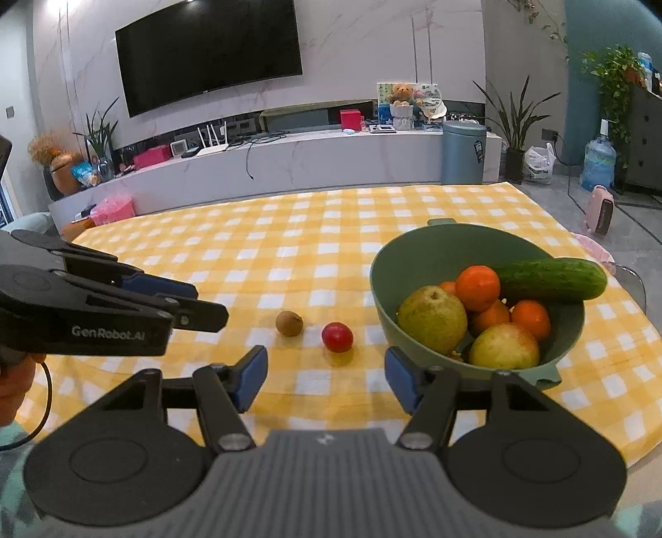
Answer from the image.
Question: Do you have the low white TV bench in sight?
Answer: Yes.

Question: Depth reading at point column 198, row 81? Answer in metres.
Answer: 1.542

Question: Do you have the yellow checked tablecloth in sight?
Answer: Yes.

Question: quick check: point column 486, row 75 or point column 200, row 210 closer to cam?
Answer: point column 200, row 210

